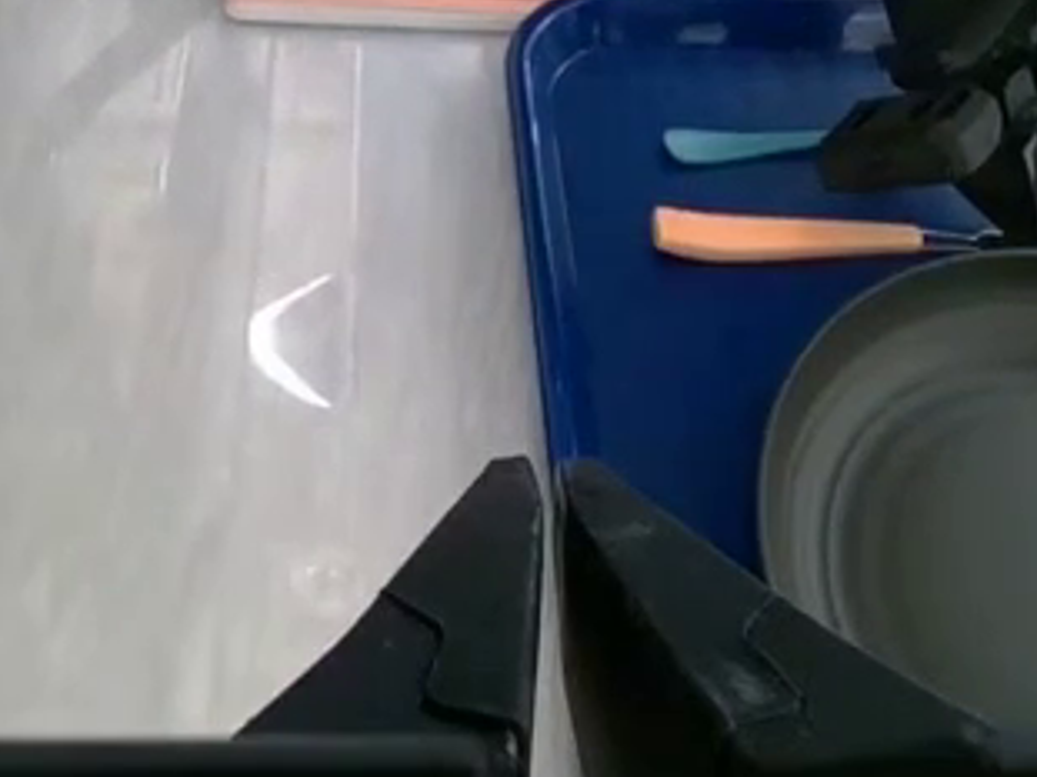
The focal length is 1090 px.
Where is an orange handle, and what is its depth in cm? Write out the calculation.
Pixel: (695, 235)
Endpoints: (653, 232), (919, 251)
Size in pixels = sqrt((919 - 653)**2 + (251 - 232)**2) = 267 px
True size ~ 11.3 cm
Depth = focal length * true size / size in pixels = 1090 * 11.3 / 267 = 46.1 cm
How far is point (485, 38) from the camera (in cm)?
51.9
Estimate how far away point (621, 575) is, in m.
0.079
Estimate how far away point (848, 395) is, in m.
0.375
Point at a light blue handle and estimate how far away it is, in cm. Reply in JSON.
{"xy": [695, 145], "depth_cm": 47.9}
